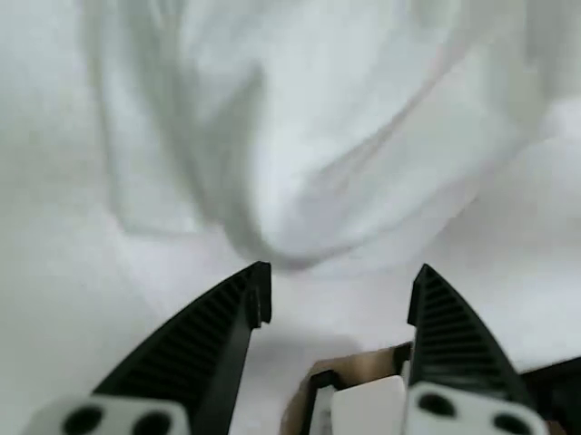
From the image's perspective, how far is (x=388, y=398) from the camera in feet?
0.730

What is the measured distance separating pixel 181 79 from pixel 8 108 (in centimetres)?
8.0

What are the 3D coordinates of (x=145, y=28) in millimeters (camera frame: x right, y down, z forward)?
(-60, -79, 172)

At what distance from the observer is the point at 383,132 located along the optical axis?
191mm

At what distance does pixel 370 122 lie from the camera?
18.8 centimetres

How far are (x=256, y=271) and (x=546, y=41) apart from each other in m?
0.160

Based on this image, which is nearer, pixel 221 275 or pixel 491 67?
pixel 491 67

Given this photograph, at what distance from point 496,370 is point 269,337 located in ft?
0.566

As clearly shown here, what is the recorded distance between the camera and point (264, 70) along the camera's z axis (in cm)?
17.7

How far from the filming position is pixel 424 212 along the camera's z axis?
207mm

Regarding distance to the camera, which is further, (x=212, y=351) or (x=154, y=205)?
(x=154, y=205)

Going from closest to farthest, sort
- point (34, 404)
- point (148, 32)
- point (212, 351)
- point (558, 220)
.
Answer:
point (212, 351) → point (148, 32) → point (558, 220) → point (34, 404)

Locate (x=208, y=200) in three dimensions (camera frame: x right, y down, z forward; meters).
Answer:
(-0.041, -0.009, 0.205)

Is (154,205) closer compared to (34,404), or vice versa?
(154,205)

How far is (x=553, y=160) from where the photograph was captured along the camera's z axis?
0.198 m

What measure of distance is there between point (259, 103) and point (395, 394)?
0.550ft

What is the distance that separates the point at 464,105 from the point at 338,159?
6.2 centimetres

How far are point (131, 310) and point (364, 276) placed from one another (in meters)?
0.133

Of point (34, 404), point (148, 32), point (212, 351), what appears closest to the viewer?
point (212, 351)

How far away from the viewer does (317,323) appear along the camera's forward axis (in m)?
0.237

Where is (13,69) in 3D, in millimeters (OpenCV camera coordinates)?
(-120, -65, 178)

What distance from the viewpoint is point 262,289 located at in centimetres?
12.7

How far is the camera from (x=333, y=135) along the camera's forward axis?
0.623 ft
